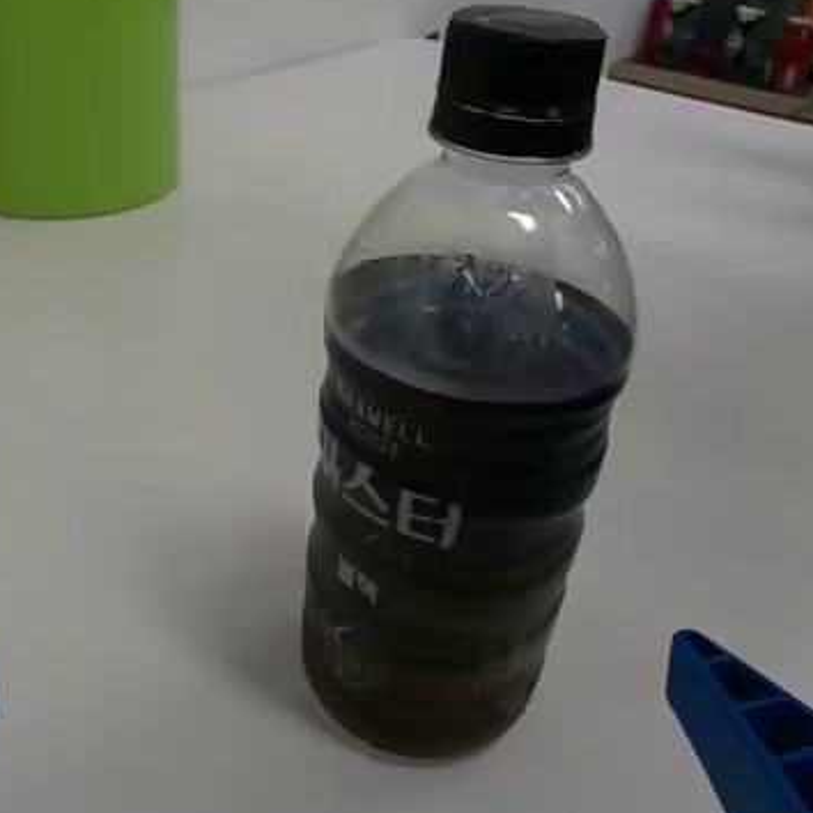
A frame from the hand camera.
I'm about to grab the bottle at (467, 481). How wide is it?
2.5 inches
distance from camera to the bottle at (467, 481)?
7.3 inches
